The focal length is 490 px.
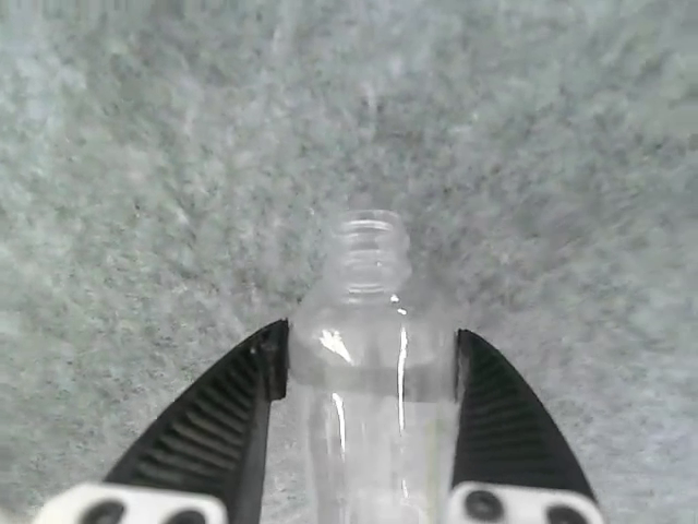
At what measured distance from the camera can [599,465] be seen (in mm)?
162

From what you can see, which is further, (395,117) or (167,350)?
(167,350)

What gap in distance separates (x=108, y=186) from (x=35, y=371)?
7.7 cm

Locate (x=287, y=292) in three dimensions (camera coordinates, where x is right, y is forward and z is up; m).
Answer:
(-0.021, 0.143, -0.008)

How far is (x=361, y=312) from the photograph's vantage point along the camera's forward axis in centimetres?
12.6

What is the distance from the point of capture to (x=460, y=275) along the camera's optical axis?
0.136m

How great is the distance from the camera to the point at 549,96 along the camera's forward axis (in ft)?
0.372

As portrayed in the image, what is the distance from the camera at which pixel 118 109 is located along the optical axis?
0.124 meters

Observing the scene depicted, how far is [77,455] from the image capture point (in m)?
0.182

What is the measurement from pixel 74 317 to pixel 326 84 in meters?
0.107

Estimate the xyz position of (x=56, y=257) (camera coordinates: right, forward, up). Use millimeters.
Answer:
(-89, 145, 2)

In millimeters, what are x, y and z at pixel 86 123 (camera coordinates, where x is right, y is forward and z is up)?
(-70, 127, 36)

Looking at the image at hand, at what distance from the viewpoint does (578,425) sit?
0.510 feet

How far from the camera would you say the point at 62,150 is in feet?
0.428

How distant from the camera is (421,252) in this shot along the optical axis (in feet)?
0.434

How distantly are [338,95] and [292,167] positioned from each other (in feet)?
0.071

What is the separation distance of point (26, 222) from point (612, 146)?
15.8 cm

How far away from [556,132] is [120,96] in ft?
0.350

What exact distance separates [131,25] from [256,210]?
52 mm

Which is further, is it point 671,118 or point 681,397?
point 681,397
